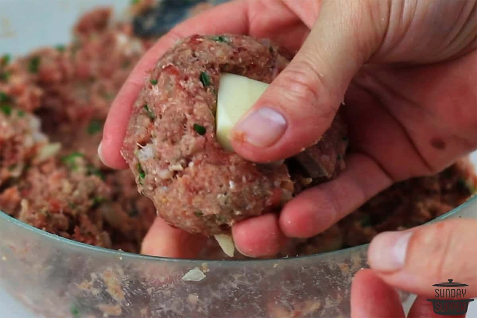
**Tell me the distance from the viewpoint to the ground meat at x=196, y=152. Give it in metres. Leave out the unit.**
0.27

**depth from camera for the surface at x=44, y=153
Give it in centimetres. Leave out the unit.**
40

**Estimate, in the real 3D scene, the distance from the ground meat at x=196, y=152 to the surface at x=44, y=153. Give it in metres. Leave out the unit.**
0.16

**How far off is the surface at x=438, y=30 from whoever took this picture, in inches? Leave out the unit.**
12

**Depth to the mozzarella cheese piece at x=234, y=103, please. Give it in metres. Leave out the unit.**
0.28

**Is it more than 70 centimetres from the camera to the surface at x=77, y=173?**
no

